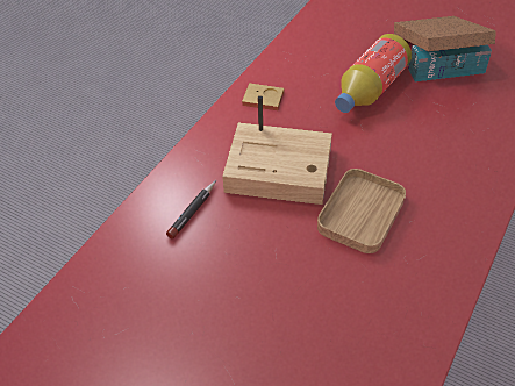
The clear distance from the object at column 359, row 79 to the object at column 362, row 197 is 4.7 inches.
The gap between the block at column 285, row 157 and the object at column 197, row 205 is 0.6 inches.
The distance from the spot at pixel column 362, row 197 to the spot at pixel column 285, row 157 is 5.1 inches.
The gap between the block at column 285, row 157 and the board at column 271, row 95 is 3.0 inches.
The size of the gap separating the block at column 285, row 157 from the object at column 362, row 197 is 0.4 inches.
